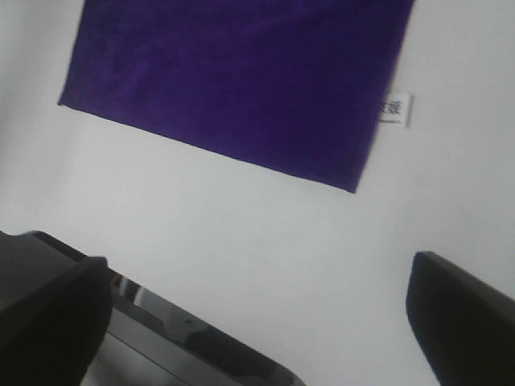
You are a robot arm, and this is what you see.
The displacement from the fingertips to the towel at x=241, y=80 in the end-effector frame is 8 mm to the left, 29 mm up and 243 mm forward.
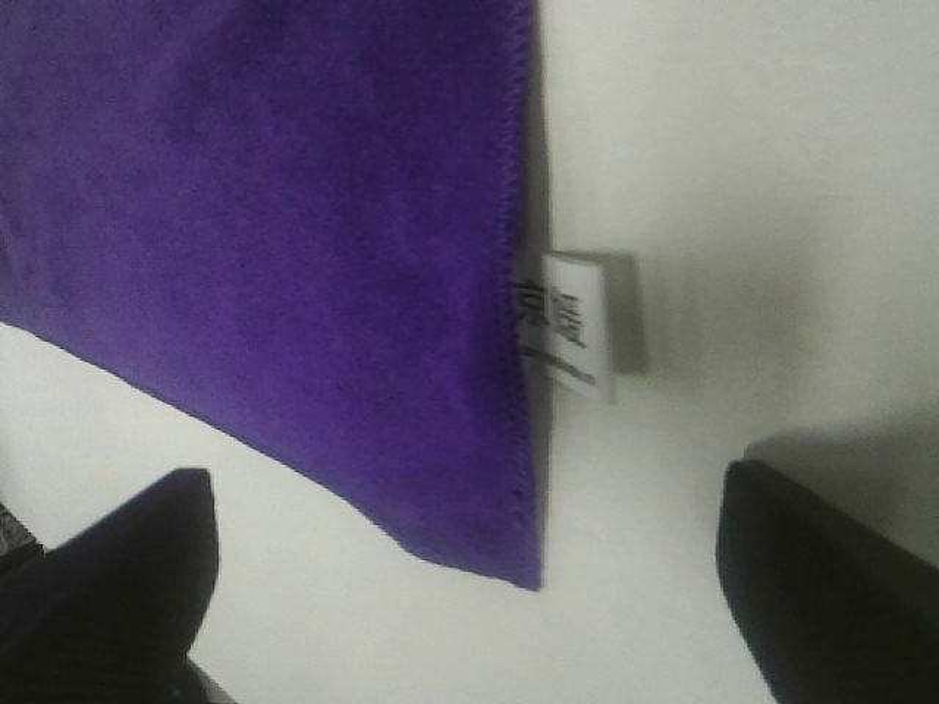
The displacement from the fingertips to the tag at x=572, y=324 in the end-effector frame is 16 mm to the right, 31 mm up and 6 mm forward.
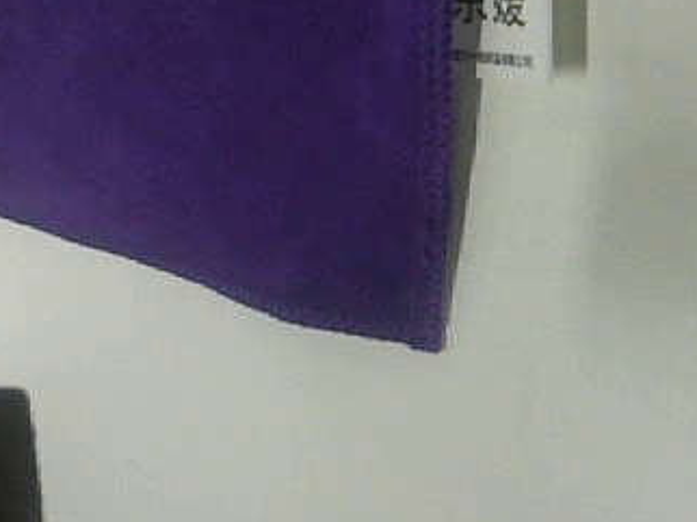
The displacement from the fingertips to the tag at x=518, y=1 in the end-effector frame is 13 mm to the right, 38 mm up and 67 mm forward.
